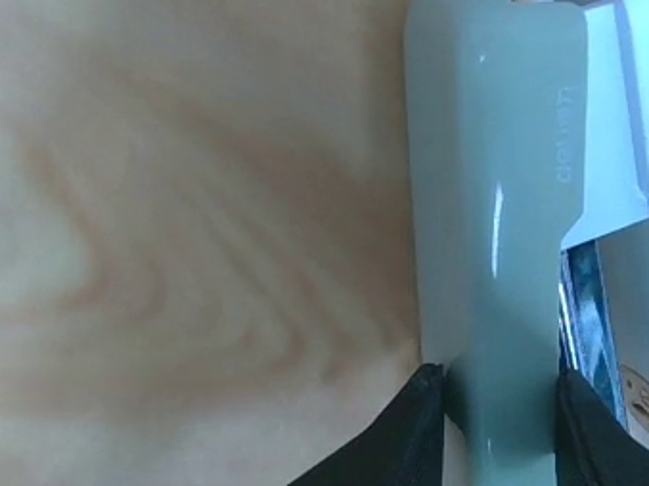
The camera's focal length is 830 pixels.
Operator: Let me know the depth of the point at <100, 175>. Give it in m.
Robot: About 0.136 metres from the camera.
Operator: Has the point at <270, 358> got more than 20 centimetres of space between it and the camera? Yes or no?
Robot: no
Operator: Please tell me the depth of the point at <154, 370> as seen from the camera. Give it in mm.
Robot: Close to 148 millimetres.
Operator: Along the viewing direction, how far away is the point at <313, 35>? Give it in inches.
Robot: 5.4 inches or so.
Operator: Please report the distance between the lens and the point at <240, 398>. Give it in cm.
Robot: Estimated at 15.4 centimetres.
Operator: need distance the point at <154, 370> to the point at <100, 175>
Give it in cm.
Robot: Estimated: 3.4 centimetres.
